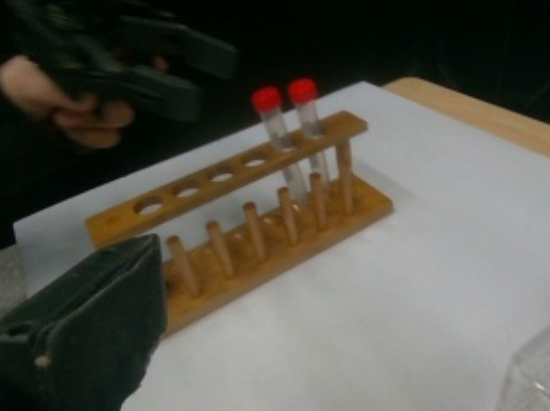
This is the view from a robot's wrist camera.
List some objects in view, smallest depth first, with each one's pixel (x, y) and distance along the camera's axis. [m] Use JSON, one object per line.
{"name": "test tube with red cap", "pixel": [267, 103], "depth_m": 0.324}
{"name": "test tube with red cap", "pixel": [303, 93], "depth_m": 0.328}
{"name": "wooden test tube rack", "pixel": [232, 263], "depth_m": 0.335}

